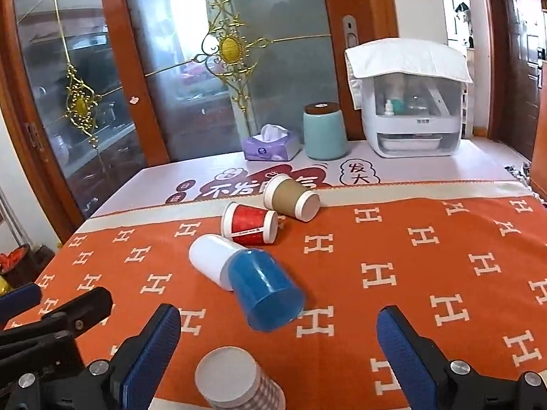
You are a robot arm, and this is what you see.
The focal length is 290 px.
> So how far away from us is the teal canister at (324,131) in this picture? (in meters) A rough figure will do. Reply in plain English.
The distance between the lens and the teal canister at (324,131) is 0.67 m.
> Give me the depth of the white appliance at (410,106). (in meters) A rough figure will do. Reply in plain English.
The z-distance from the camera to the white appliance at (410,106) is 0.60 m.
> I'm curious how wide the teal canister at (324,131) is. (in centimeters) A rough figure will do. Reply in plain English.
The real-world width of the teal canister at (324,131) is close to 11 cm.
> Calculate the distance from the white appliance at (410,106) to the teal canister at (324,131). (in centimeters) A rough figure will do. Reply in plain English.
The distance from the white appliance at (410,106) to the teal canister at (324,131) is 23 cm.
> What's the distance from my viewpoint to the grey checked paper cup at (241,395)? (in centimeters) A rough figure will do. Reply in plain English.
From where the picture was taken, the grey checked paper cup at (241,395) is about 20 cm away.
